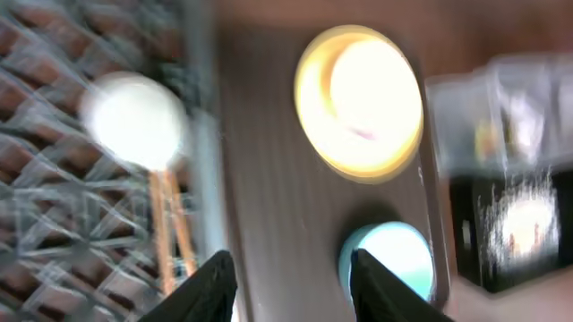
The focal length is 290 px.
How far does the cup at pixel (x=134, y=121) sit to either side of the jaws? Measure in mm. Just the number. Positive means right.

-109

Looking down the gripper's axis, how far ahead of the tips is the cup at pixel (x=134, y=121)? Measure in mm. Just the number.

126

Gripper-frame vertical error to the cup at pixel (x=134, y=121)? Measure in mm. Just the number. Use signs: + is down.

-8

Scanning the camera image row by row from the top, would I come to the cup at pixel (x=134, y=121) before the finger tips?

yes

